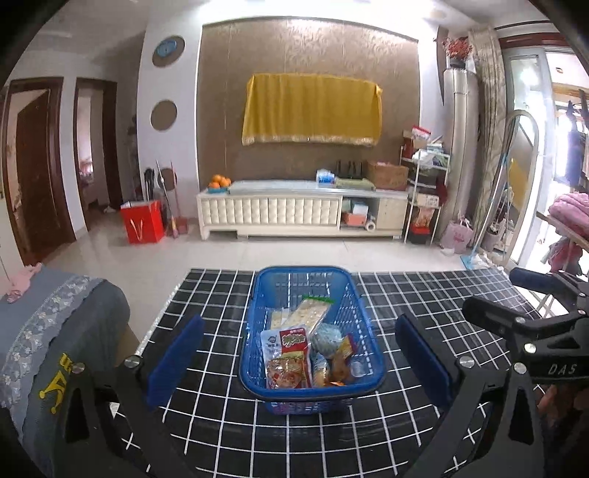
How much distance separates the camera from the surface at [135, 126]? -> Depth: 222 cm.
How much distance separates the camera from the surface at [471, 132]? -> Depth: 137 cm.
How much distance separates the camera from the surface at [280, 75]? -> Depth: 148 cm.
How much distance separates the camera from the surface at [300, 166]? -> Depth: 192 cm.
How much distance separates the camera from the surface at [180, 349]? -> Depth: 8 cm.
